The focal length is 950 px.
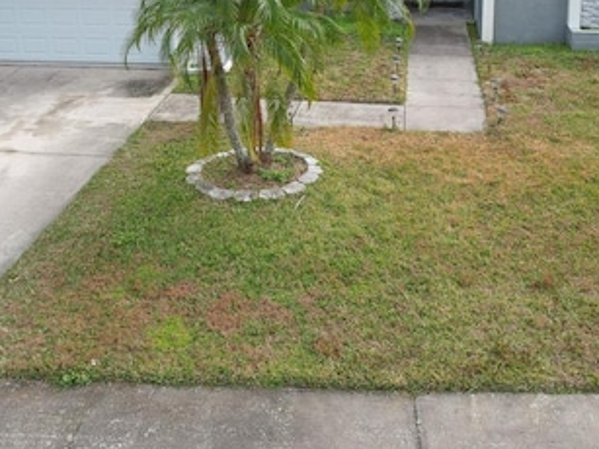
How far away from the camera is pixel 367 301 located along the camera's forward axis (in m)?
7.24

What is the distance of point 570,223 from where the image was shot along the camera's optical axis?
8.58 m

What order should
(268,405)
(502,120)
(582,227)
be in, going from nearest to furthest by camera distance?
1. (268,405)
2. (582,227)
3. (502,120)

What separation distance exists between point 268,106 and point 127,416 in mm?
4165

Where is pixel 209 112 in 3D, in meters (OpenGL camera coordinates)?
(-0.85, 1.07, -8.98)

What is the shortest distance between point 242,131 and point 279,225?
1.49 m

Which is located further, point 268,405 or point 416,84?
point 416,84

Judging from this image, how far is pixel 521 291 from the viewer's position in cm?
737

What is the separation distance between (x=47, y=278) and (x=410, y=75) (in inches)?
304

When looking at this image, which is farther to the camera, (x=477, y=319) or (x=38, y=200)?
(x=38, y=200)

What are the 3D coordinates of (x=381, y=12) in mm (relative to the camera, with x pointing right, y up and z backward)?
(815, 2105, -9366)

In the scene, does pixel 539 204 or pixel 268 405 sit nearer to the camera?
pixel 268 405

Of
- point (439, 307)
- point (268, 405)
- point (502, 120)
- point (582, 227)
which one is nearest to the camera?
point (268, 405)

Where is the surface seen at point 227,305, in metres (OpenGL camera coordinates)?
(-0.54, -0.60, -7.17)

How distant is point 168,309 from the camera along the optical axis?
711 centimetres

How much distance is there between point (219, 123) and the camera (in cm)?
982

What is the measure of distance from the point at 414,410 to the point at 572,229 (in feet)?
10.6

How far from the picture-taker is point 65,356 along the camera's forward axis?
6.51 m

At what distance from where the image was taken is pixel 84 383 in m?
6.26

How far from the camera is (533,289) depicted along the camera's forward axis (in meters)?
7.40

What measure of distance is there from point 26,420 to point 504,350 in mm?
3143

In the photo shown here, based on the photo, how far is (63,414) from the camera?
5940 mm

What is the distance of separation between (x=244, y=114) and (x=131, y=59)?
5.70 meters
